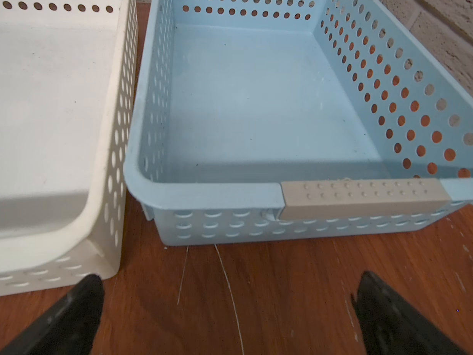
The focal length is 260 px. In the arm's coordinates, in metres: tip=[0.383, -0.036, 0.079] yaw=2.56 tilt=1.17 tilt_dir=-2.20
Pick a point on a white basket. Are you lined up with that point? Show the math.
White basket: at (4, 77)
Going straight down, the gripper lands at: (216, 320)
Error right in the picture ≈ -0.197 m
Error up in the picture ≈ 0.163 m
Picture right, in the arm's axes = (cos(yaw), sin(yaw)) = (cos(2.56), sin(2.56)) = (-0.836, 0.549)
Picture up, in the arm's axes = (-sin(yaw), cos(yaw)) = (-0.549, -0.836)
Move = error right · picture right + error up · picture up = -0.197 · (-0.836, 0.549) + 0.163 · (-0.549, -0.836) = (0.075, -0.244) m
Target = tip + move = (0.383, -0.036) + (0.075, -0.244) = (0.458, -0.280) m
Length of the move = √(0.075² + (-0.244)²) = 0.255 m
Lined up (within 0.02 m)? 0.255 ≥ 0.02, so no
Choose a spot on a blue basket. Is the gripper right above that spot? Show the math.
Blue basket: at (303, 122)
Going straight down, the gripper lands at: (216, 320)
Error right in the picture ≈ 0.075 m
Error up in the picture ≈ 0.150 m
Picture right, in the arm's axes = (cos(yaw), sin(yaw)) = (cos(2.56), sin(2.56)) = (-0.836, 0.549)
Picture up, in the arm's axes = (-sin(yaw), cos(yaw)) = (-0.549, -0.836)
Move = error right · picture right + error up · picture up = 0.075 · (-0.836, 0.549) + 0.150 · (-0.549, -0.836) = (-0.145, -0.084) m
Target = tip + move = (0.383, -0.036) + (-0.145, -0.084) = (0.238, -0.120) m
Length of the move = √((-0.145)² + (-0.084)²) = 0.168 m
Lined up (within 0.02 m)? 0.168 ≥ 0.02, so no
